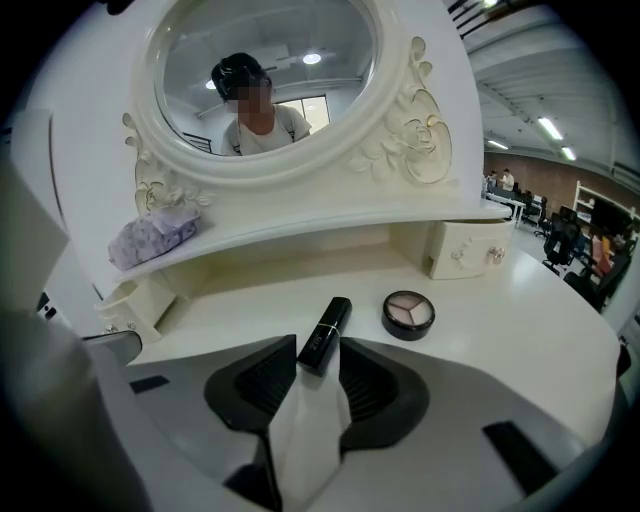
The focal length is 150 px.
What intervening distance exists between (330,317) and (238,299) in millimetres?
145

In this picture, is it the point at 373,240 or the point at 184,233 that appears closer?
the point at 184,233

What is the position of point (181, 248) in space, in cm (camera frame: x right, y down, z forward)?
(-18.7, -1.9, 16.2)

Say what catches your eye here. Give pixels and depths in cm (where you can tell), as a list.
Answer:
- round eyeshadow compact (408, 312): 12.2 cm
- oval mirror (265, 71)
- black lipstick (325, 336): 12.1 cm
- shut small drawer (466, 250)

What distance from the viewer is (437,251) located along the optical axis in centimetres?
15.4

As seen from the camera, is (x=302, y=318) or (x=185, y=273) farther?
(x=185, y=273)

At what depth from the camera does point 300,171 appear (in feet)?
0.682

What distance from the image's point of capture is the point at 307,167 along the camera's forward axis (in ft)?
0.672

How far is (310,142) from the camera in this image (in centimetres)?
18.7

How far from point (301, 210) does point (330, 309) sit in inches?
6.90

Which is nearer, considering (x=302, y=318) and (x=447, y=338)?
(x=447, y=338)

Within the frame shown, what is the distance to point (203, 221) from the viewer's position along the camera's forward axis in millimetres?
239

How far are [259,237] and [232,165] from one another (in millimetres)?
148

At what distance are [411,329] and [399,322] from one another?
1.2 cm

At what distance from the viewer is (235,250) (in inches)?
10.35

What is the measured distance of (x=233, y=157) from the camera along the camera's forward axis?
0.618ft

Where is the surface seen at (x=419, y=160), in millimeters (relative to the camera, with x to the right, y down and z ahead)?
(172, -177, 204)

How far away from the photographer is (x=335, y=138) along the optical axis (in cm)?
18.5
